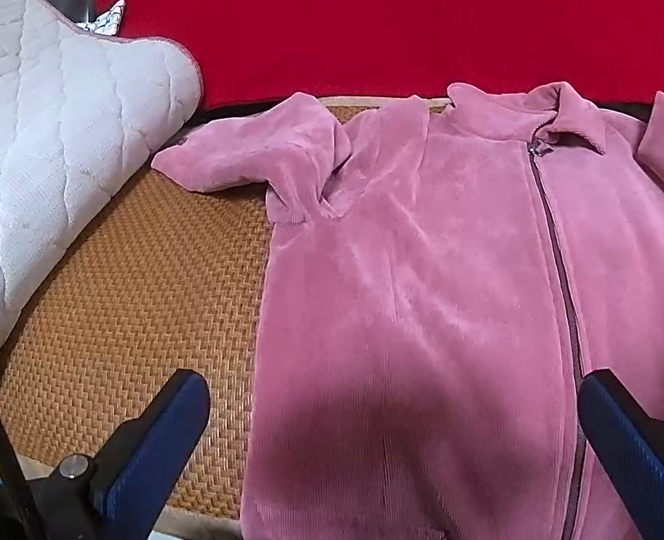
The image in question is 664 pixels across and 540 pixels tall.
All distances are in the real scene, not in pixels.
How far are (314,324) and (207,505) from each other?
0.147 metres

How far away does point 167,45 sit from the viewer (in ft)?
1.794

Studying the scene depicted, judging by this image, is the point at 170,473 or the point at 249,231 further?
the point at 249,231

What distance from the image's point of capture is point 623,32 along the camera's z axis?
1.444 feet

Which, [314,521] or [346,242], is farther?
[346,242]

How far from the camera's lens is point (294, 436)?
25.4 cm

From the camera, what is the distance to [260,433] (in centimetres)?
25.8

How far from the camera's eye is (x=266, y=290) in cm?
30.6

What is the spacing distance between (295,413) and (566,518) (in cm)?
17.1

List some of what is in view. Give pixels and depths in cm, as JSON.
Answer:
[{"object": "collar", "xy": [578, 117], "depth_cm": 37.7}, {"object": "woven golden-brown mat", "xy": [159, 299], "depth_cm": 34.8}]

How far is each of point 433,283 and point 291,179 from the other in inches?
5.35

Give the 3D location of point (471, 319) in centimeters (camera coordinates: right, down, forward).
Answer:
(9.1, 3.3, 27.5)

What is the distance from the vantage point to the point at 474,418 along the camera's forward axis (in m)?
0.234

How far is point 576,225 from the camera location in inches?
12.18

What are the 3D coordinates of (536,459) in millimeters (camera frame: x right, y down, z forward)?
(110, 108, 209)

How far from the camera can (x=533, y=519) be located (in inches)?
7.53

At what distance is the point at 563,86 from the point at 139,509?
52.5 cm

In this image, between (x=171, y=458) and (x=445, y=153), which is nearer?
(x=171, y=458)
